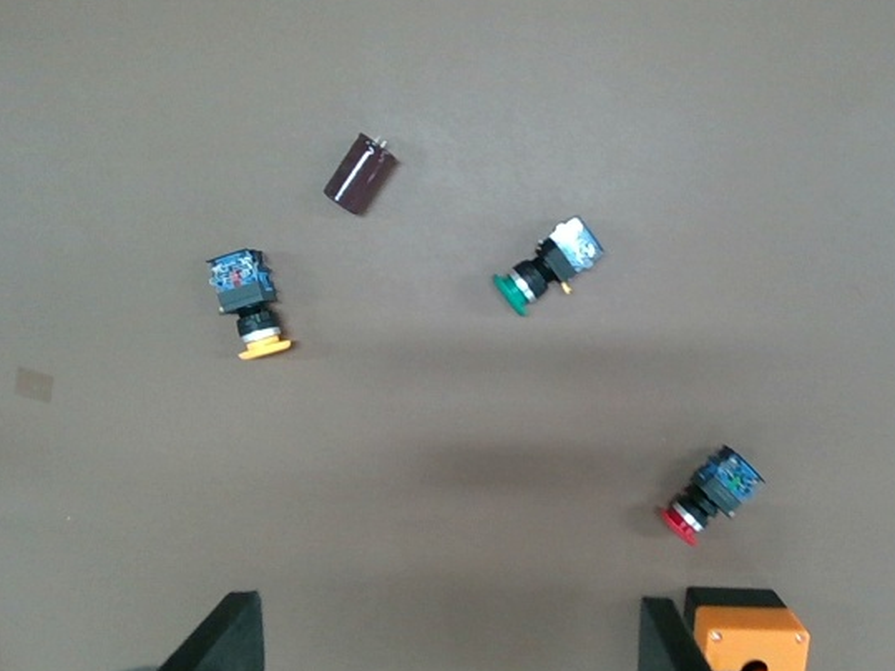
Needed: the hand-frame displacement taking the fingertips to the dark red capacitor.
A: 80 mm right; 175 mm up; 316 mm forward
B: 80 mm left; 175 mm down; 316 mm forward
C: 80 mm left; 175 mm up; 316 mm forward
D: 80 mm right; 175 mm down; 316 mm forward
C
